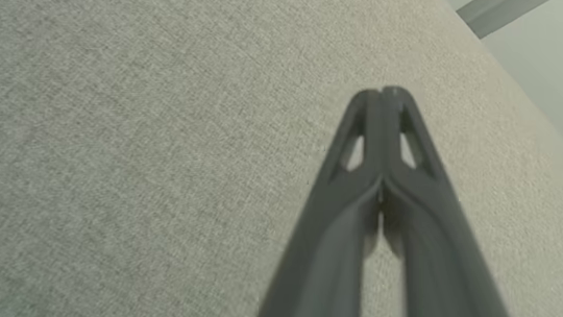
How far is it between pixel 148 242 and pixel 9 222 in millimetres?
43

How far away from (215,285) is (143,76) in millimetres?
84

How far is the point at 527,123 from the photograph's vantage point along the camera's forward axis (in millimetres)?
481

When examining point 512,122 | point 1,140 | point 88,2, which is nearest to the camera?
point 1,140

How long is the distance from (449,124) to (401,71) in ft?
0.178

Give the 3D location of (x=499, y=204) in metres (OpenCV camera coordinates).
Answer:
(0.157, 0.034, 0.357)

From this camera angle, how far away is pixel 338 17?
1.010 ft

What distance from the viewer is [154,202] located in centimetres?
19.6

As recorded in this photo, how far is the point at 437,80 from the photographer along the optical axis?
14.56 inches

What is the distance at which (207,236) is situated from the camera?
0.206 m

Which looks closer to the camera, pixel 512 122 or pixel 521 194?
pixel 521 194

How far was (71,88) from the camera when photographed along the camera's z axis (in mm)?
188

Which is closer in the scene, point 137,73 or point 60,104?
point 60,104

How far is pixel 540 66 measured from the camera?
817 millimetres

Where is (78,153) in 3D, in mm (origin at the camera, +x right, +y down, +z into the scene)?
(-67, -2, 184)

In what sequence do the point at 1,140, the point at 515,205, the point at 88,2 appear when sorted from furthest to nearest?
the point at 515,205
the point at 88,2
the point at 1,140

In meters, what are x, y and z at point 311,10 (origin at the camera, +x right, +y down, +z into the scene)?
(0.017, -0.087, 0.292)

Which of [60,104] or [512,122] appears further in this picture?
[512,122]

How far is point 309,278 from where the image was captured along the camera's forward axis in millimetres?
66

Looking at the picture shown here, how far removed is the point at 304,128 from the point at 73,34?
11.0 centimetres

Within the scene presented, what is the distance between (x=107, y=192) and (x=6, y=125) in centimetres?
3.8

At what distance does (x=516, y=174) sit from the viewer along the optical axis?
0.402 meters

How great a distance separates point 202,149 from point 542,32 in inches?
29.56
